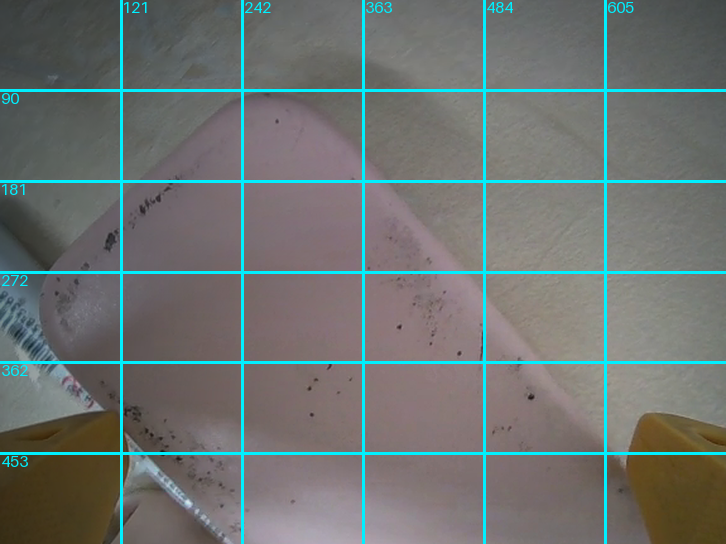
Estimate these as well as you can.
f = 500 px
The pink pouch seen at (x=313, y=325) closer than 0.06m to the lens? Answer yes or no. No
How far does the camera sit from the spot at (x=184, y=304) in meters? 0.090m
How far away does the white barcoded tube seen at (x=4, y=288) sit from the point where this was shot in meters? 0.113m
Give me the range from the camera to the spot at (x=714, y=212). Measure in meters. 0.112m
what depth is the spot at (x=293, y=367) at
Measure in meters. 0.092m
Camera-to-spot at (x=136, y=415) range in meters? 0.095m
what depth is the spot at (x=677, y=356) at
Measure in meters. 0.119m
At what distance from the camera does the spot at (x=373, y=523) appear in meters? 0.099m
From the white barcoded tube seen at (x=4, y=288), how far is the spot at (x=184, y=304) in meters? 0.054m
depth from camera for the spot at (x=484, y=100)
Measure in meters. 0.109m
